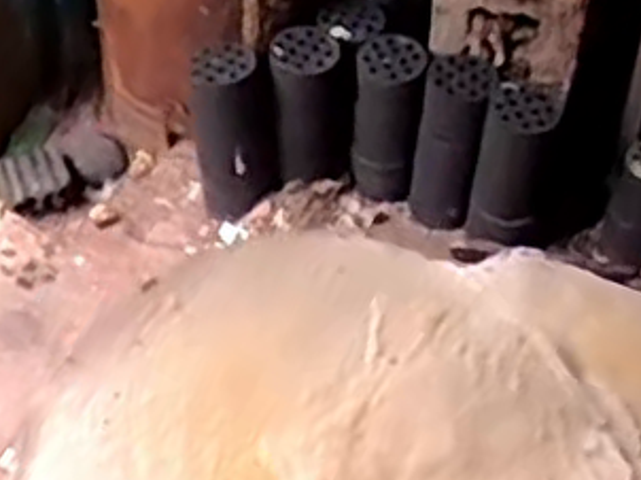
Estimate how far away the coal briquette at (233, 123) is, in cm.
178.6
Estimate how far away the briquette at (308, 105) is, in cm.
180.3
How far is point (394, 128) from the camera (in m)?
1.776
